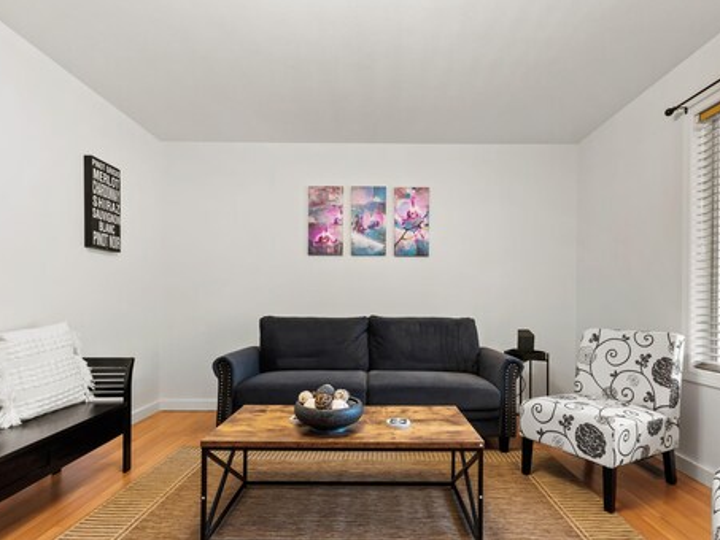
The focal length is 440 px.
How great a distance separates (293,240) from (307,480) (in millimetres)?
2276

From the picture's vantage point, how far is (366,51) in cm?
268

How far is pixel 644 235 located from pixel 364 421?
2409 millimetres

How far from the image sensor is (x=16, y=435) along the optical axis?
1.97m

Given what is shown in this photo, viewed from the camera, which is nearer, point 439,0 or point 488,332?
point 439,0

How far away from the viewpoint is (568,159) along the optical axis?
4.20m

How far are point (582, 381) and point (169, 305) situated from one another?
353cm

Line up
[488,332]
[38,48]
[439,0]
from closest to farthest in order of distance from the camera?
1. [439,0]
2. [38,48]
3. [488,332]

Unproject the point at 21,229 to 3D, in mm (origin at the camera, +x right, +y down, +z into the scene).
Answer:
(-1943, -225, 2612)

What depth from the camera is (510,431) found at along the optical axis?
3005 millimetres

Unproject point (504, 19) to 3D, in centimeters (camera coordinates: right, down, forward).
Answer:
(75, -128, 235)

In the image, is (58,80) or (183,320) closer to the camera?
(58,80)

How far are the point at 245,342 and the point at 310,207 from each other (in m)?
1.41

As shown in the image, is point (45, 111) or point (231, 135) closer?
point (45, 111)

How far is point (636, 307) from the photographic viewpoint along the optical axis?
3.15 metres

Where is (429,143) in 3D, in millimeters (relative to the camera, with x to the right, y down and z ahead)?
(659, -1167, 4194)

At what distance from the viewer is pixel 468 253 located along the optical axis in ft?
13.7

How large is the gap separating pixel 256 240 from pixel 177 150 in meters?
1.13

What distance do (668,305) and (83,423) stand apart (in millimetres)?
3479

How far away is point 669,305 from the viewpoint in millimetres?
2783

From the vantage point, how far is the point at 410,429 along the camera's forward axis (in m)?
1.99

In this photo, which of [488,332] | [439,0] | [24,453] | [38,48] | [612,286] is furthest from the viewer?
[488,332]

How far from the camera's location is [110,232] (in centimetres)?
339
